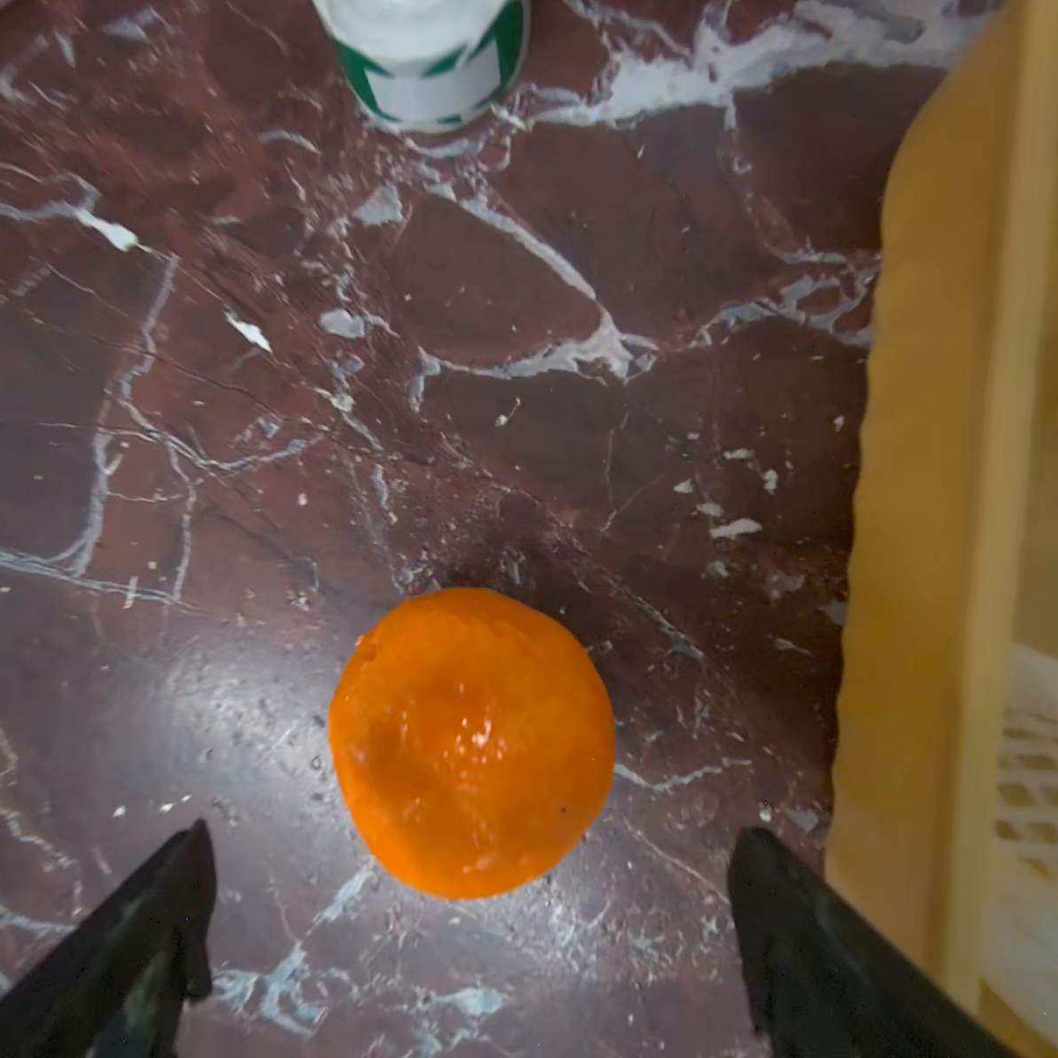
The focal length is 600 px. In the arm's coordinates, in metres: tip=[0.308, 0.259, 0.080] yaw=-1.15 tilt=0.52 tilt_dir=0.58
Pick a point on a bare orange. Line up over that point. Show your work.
Bare orange: pixel (470, 742)
Going straight down, the gripper lands at: (482, 796)
Error right in the picture ~ -0.003 m
Error up in the picture ~ 0.009 m
Picture right, in the arm's axes = (cos(yaw), sin(yaw)) = (cos(-1.15), sin(-1.15)) = (0.408, -0.913)
Picture up, in the arm's axes = (-sin(yaw), cos(yaw)) = (0.913, 0.408)
Move = error right * picture right + error up * picture up = -0.003 * (0.408, -0.913) + 0.009 * (0.913, 0.408) = (0.007, 0.006) m
New position = tip + move = (0.308, 0.259) + (0.007, 0.006) = (0.315, 0.265) m
Distance to move = sqrt(0.007**2 + 0.006**2) = 0.009 m
Lined up to begin with (within 0.02 m)? 0.009 < 0.02, so yes
